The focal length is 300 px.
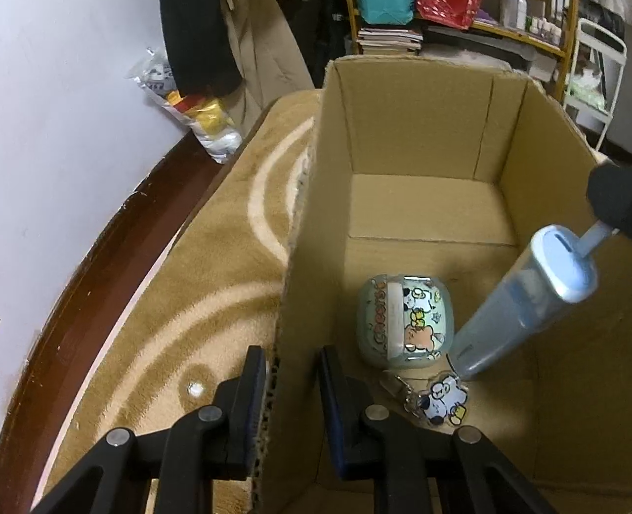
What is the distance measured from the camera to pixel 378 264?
207 mm

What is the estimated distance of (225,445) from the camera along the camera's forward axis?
6.4 centimetres

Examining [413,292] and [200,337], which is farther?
[200,337]

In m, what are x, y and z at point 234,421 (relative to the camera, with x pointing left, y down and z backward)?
(0.021, 0.044, -0.071)

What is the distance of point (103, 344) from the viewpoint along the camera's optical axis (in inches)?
28.41

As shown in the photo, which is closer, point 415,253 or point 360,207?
point 415,253

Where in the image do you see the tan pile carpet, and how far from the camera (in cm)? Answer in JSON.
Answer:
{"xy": [207, 271], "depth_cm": 24.4}

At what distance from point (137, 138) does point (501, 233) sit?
1030mm

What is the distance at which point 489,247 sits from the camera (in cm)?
20.2

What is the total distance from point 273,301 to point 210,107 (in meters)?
0.843

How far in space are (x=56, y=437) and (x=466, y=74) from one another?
1.181 m

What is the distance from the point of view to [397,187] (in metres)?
0.244

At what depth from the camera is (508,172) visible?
210mm

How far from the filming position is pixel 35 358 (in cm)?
62.3

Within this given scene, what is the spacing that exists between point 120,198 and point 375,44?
95.0 centimetres

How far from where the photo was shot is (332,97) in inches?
6.44

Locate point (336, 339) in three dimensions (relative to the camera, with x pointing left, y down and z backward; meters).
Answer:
(-0.013, 0.050, -0.180)
